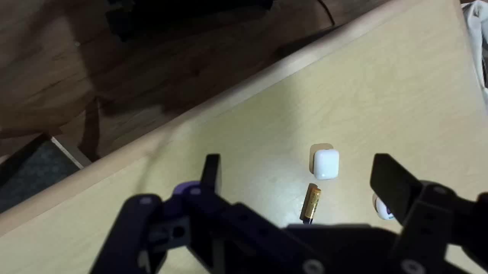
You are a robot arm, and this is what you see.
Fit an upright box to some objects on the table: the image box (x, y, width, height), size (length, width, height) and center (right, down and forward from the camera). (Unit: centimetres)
- white round object: [313, 149, 26, 31], [5.1, 4.0, 2.0], [14.1, 4.6, 48.4] cm

